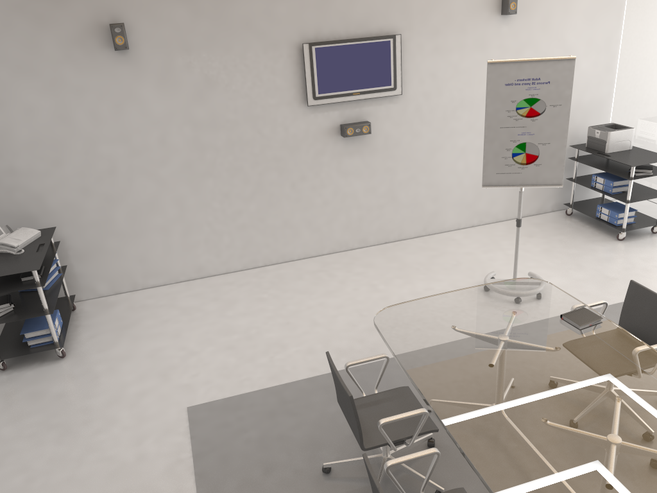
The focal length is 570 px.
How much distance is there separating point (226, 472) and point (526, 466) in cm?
187

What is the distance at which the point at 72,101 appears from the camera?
506cm

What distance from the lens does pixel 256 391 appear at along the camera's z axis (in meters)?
4.23

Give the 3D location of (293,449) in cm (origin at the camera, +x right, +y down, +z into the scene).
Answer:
(-23, 130, 366)

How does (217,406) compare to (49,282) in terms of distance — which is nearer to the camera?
(217,406)

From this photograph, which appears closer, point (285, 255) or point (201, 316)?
point (201, 316)

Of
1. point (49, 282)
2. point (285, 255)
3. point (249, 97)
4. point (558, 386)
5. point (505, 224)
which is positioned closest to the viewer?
point (558, 386)

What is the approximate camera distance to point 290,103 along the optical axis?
18.5 feet

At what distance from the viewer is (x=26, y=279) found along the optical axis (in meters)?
4.60

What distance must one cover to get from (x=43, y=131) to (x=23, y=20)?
0.92 metres

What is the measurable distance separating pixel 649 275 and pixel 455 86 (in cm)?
269

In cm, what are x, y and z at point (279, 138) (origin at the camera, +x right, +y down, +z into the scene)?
(-49, -108, 573)

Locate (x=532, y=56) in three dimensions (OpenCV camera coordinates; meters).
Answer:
(2.22, -2.07, 6.21)

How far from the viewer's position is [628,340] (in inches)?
129

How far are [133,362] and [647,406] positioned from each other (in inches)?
146

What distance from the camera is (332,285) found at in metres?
5.68

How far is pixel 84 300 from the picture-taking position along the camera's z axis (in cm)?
576

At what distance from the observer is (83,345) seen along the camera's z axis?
4990 millimetres

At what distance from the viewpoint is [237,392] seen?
4240 millimetres

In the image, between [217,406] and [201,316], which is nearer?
[217,406]

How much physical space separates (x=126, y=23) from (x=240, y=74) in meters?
1.07

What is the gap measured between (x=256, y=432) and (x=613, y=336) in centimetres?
232

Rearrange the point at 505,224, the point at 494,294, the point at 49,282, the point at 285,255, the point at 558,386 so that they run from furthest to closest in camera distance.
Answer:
the point at 505,224
the point at 285,255
the point at 49,282
the point at 494,294
the point at 558,386
